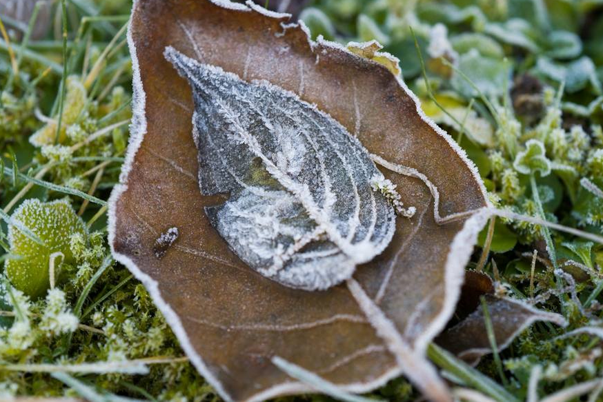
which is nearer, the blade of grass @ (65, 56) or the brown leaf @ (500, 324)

brown leaf

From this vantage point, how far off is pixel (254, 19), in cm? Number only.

15

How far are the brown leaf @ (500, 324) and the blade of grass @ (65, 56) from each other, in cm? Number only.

9

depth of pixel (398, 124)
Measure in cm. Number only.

15

